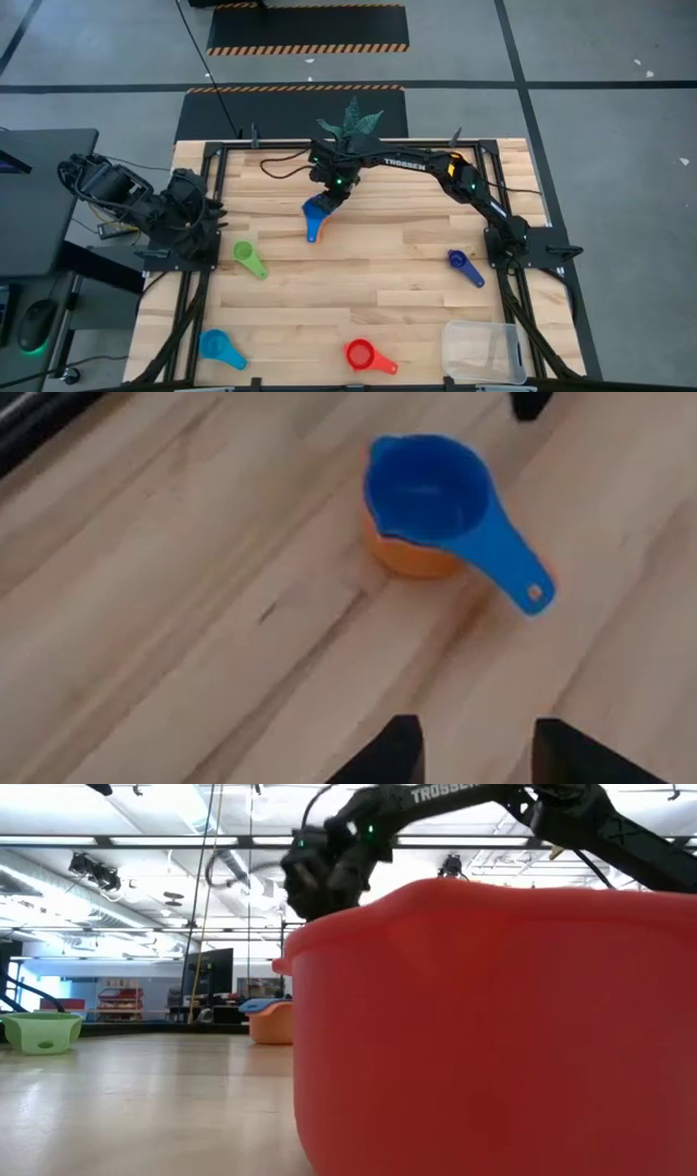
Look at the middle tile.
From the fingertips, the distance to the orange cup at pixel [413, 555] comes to 32 cm.
